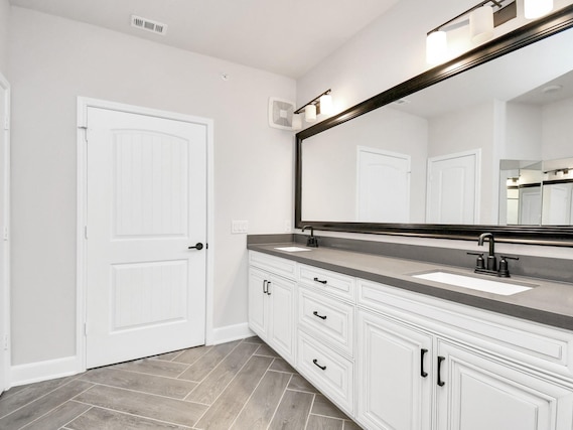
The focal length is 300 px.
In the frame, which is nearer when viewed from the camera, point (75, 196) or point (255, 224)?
point (75, 196)

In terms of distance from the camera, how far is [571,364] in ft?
2.85

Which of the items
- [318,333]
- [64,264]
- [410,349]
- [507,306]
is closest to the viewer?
[507,306]

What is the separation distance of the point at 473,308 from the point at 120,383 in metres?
2.33

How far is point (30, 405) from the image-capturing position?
194 centimetres

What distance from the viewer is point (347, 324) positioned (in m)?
1.70

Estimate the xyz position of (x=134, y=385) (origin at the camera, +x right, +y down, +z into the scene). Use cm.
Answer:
(-108, 121, 217)

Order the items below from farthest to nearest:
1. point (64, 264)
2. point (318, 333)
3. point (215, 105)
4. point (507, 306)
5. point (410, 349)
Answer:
point (215, 105) > point (64, 264) > point (318, 333) > point (410, 349) > point (507, 306)

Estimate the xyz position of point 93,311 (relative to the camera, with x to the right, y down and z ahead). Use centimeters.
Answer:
(-151, 75, 239)

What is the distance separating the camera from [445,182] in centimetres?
184

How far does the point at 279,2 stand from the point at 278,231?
1.97 m

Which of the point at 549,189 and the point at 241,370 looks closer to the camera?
the point at 549,189

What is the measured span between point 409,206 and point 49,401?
2.68 meters

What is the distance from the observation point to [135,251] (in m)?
2.53

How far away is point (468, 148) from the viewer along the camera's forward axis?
1.70m

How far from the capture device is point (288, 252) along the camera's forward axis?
2.39 metres

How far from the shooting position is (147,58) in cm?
257

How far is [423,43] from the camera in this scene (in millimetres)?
1929

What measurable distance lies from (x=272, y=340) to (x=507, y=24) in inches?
100.0

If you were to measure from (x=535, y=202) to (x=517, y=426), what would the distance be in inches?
38.2

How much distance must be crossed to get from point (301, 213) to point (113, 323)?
1.91m

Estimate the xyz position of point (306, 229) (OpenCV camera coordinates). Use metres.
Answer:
(0.20, 0.14, 2.97)

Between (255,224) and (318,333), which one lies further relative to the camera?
(255,224)
